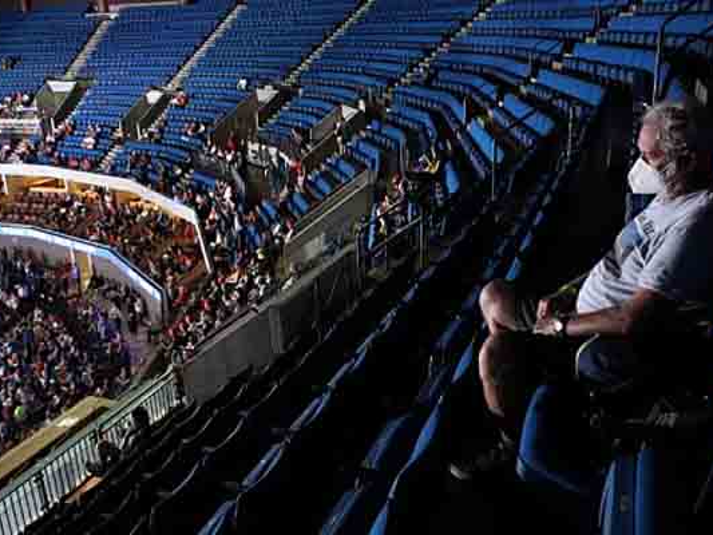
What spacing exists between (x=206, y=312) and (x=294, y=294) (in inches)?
140

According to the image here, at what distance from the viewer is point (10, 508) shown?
420cm

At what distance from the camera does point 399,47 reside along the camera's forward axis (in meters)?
14.2

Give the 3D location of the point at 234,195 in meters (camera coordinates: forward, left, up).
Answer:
(12.19, 2.02, 1.19)

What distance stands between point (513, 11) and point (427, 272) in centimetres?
1070

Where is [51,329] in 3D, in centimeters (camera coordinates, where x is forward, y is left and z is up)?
(1250, 518, -106)

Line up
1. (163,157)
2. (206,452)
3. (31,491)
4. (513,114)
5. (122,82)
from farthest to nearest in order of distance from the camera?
(122,82), (163,157), (513,114), (31,491), (206,452)

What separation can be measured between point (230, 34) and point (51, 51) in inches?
246

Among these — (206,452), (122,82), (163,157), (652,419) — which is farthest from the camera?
(122,82)

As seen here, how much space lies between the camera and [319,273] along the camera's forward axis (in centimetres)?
592

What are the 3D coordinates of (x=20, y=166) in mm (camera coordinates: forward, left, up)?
(17927, 8176, 2459)

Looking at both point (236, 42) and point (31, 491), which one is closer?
point (31, 491)

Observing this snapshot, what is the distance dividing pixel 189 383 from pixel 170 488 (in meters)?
2.90

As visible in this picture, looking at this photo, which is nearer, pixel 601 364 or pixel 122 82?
pixel 601 364

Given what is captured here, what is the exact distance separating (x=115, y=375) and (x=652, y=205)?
966cm

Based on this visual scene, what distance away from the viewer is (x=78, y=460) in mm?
4682

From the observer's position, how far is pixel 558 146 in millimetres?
5307

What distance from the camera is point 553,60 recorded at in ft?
29.8

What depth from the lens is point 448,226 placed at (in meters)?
5.16

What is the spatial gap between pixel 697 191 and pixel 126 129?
17.4 meters

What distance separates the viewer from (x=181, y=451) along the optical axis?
3.20 meters

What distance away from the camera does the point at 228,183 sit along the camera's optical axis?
12801 mm

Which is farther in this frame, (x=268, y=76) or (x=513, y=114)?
(x=268, y=76)
